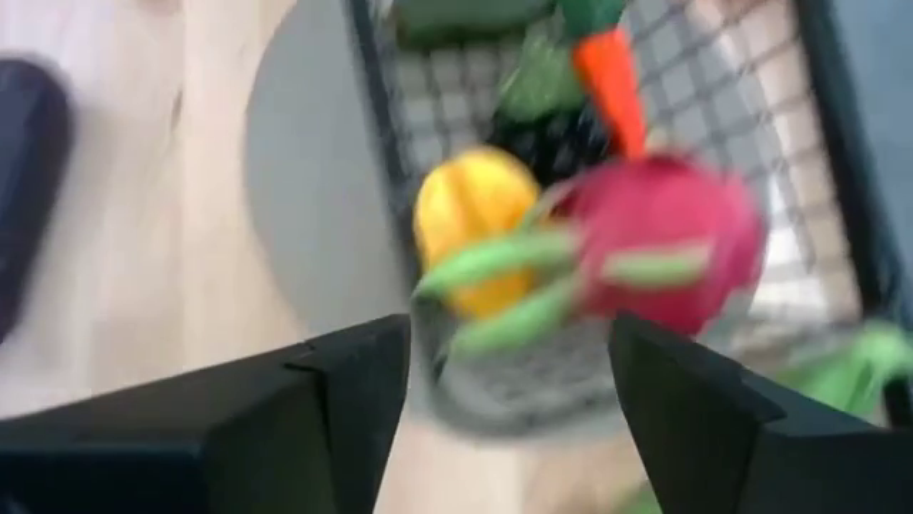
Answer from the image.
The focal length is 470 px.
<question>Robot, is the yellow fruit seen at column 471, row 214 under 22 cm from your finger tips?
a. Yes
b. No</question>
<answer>a. Yes</answer>
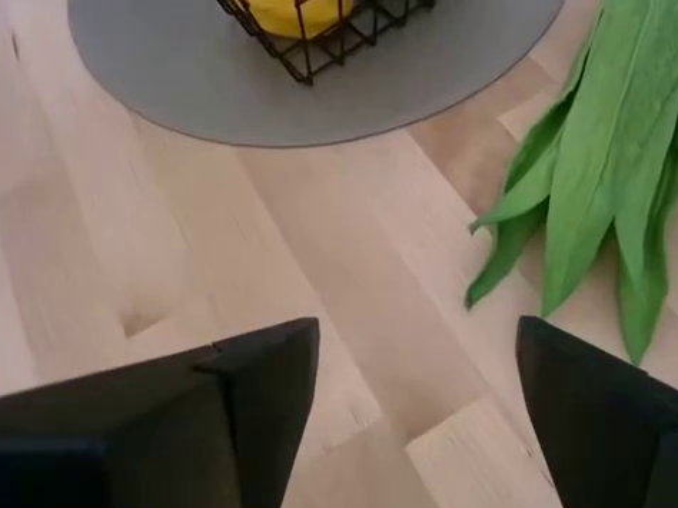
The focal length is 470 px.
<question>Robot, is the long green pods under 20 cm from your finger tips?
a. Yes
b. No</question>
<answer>a. Yes</answer>
